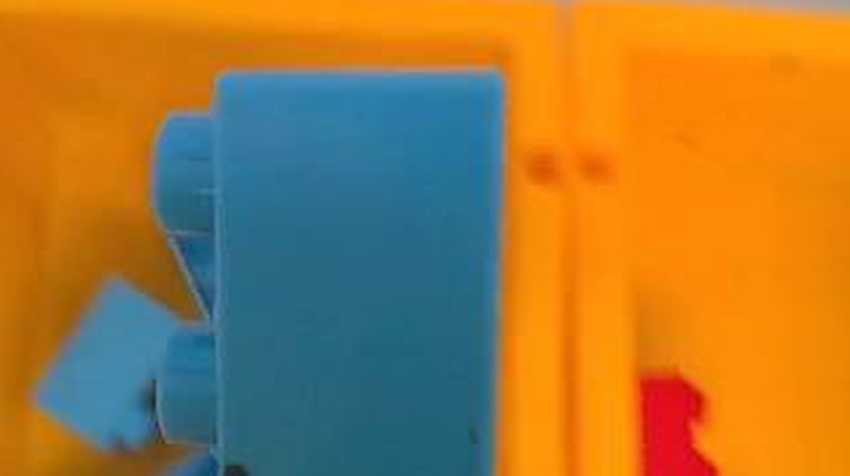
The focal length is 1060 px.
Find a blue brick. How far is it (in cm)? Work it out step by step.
Position in the image: (359, 372)
Edges: (219, 462), (493, 462)
Span in the image = 493 - 219 = 274 px
True span ≈ 1.8 cm
Distance = focal length * true span / span in the image = 1060 * 1.8 / 274 = 7.0 cm
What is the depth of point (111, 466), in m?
0.25
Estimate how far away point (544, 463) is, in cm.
18.1
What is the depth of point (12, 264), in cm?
22.7
